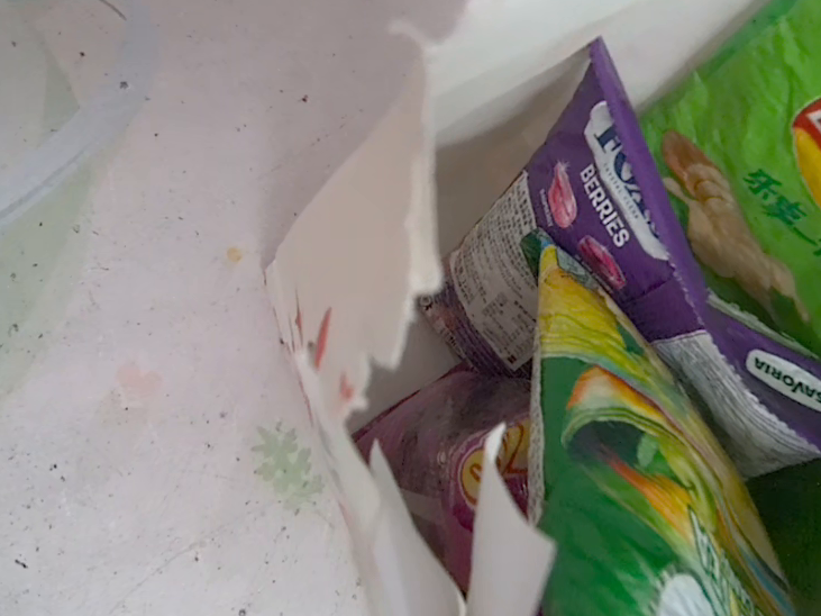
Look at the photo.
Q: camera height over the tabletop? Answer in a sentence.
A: The camera is at 32.5 cm.
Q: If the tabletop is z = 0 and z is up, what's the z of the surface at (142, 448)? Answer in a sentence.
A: It's 0.0 cm up.
